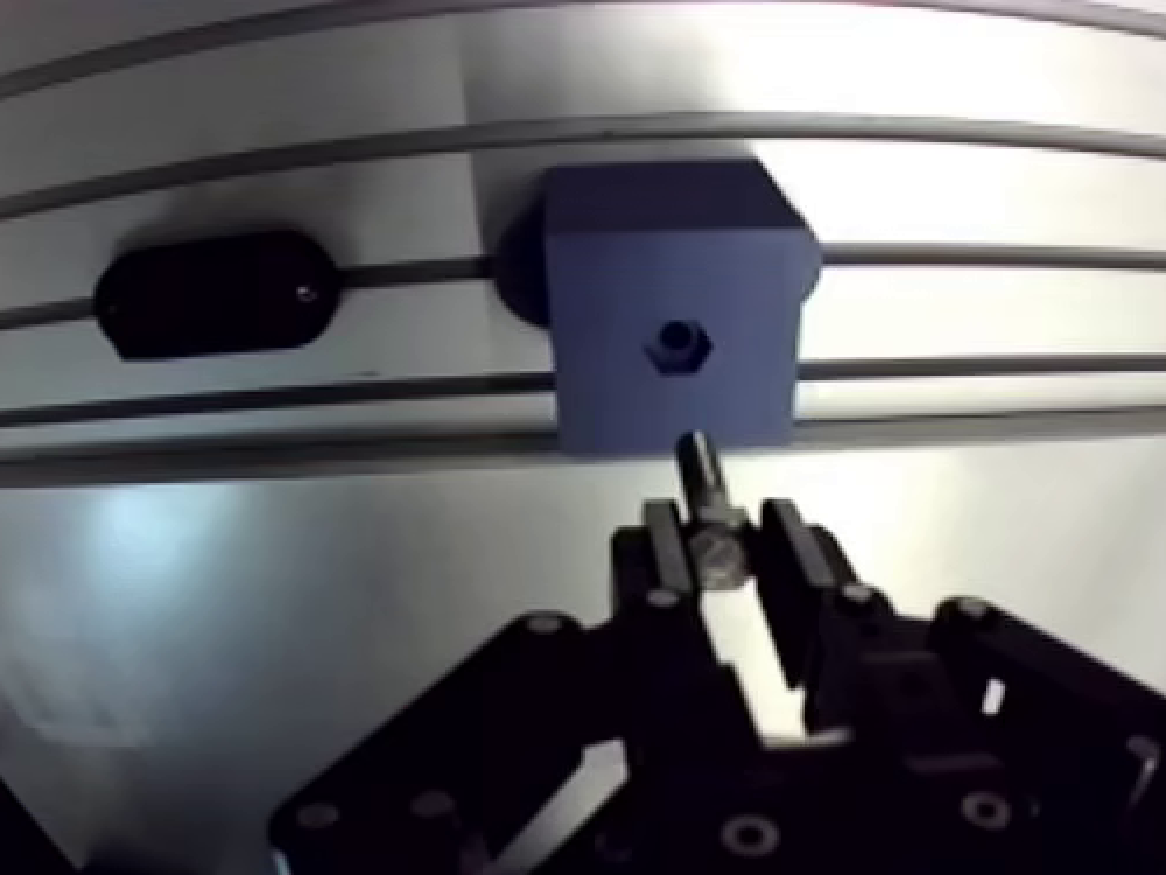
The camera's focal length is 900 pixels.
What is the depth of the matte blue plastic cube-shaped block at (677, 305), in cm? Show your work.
Actual span ≈ 7.5 cm
Opposite edges: (550, 312), (804, 300)
Span in the image = √((804 - 550)² + (312 - 300)²) = 254 px
Distance from the camera = focal length × actual span / span in the image = 900 × 7.5 / 254 = 26.6 cm
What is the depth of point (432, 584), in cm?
40.1
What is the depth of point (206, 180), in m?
0.30
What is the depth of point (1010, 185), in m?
0.30
